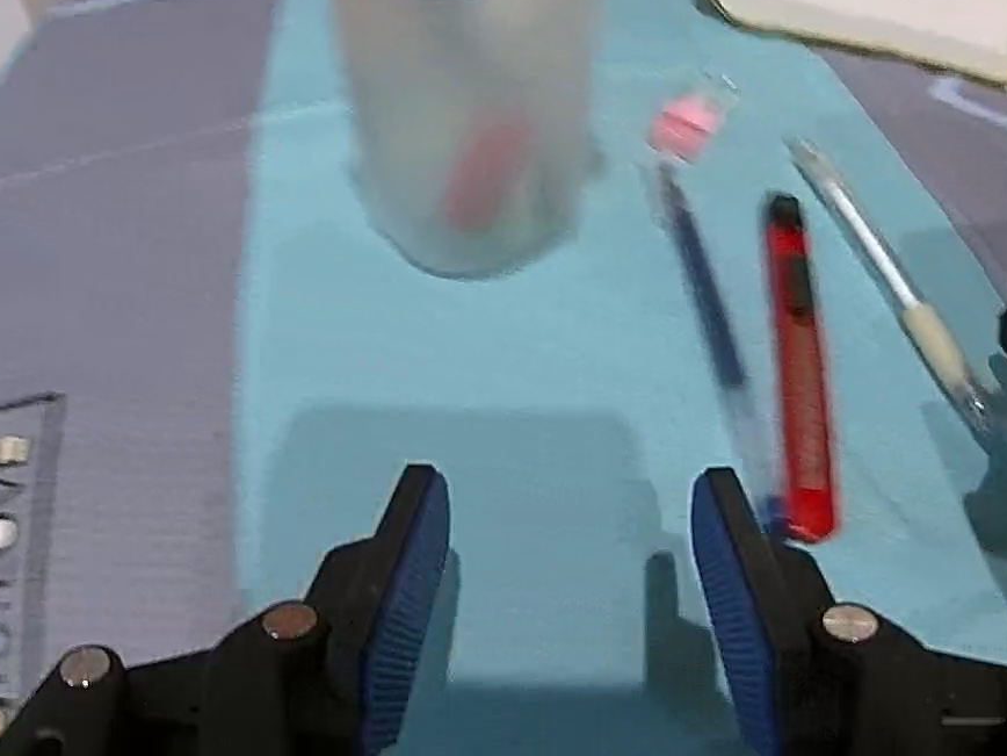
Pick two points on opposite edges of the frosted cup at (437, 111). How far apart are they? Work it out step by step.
Actual size ~ 6.5 cm
Edge pixels: (352, 118), (590, 100)
Apparent size = sqrt((590 - 352)**2 + (118 - 100)**2) = 239 px
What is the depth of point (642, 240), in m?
0.226
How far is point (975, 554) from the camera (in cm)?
16.2
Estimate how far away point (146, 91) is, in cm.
26.4
